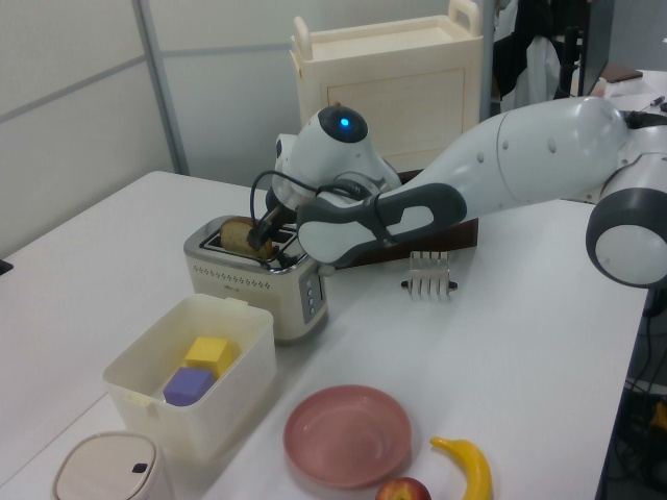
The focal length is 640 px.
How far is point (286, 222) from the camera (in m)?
1.024
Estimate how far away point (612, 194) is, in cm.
61.9
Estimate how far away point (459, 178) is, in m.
0.713
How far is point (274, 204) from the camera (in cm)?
100.2
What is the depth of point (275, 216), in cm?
101.7
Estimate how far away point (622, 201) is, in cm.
59.5
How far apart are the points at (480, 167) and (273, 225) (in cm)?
42.7
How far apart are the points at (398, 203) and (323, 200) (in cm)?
13.0
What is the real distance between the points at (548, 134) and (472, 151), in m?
0.089
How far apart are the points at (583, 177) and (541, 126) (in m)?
0.067
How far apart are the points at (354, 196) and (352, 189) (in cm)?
1.3
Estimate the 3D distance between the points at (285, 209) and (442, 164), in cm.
33.4
